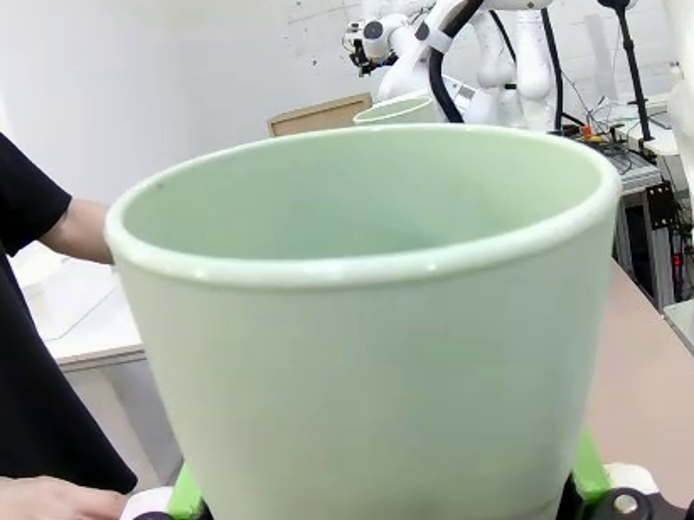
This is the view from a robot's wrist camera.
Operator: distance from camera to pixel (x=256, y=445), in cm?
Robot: 7.8 cm from the camera.
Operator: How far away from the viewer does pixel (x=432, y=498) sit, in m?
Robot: It's about 0.080 m away.
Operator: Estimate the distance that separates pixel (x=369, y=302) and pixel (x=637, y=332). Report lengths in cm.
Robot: 72.9 cm or so.
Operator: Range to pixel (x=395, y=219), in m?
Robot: The depth is 0.132 m.
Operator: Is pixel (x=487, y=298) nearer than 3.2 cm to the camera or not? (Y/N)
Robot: N.
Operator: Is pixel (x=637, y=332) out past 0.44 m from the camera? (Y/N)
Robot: Y.
